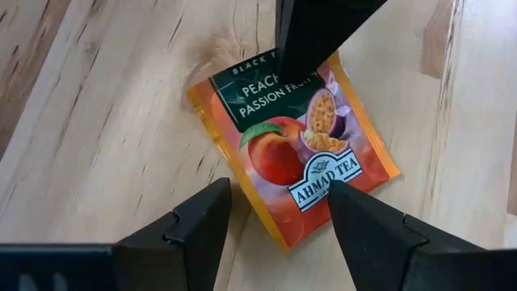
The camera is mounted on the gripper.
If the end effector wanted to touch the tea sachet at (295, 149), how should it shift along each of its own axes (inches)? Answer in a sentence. The displacement from the fingertips to the tea sachet at (295, 149) in the end-effector frame is 0.1 inches to the right, 0.8 inches up and 0.1 inches back.
